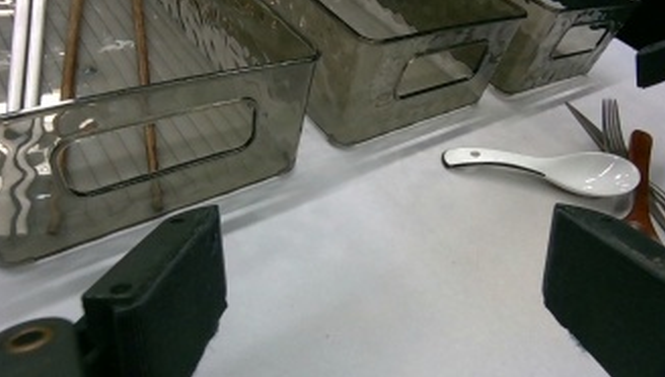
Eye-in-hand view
[request] Let me know how far beyond pixel [142, 373] the white spoon located at [560, 169] sits along the viewing direction.
1: 23.1 centimeters
2: 10.7 centimeters
3: 49.9 centimeters
[reply] 1
[request] Guess how far the brown spoon located at [641, 163] is from the lens.
1: 47.6 centimeters
2: 31.7 centimeters
[reply] 2
[request] Am I right that pixel [633, 134] is closer to the camera than pixel [258, 341], or not?
1: No
2: Yes
[reply] 1
